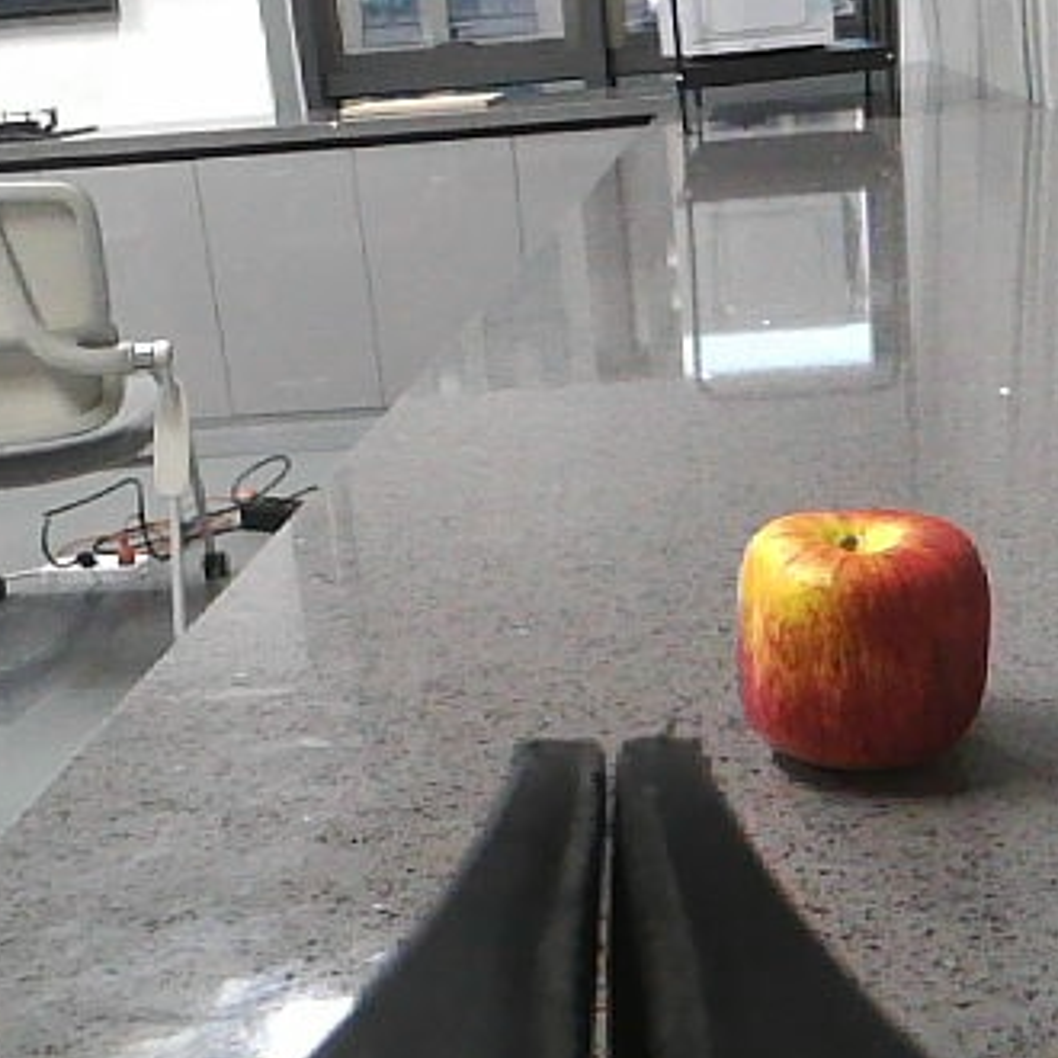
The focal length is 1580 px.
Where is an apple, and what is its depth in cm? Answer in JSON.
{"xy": [860, 604], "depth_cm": 40.3}
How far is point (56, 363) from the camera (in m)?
2.59
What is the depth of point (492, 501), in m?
0.71
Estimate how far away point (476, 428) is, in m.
0.86
